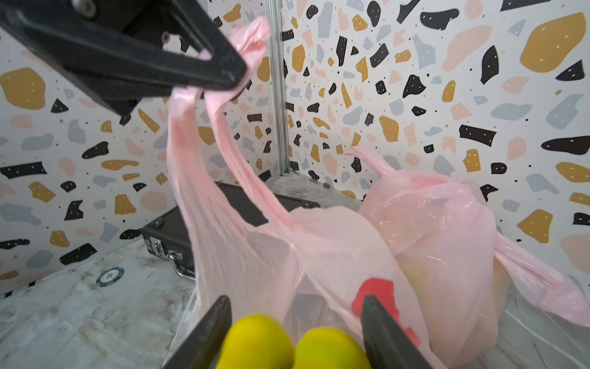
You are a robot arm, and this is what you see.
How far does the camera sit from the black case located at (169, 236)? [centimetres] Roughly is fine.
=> 41 cm
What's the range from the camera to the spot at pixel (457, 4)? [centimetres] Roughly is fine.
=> 36 cm
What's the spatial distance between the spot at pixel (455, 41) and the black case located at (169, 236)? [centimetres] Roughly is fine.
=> 59 cm
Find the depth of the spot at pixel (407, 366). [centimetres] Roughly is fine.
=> 6 cm
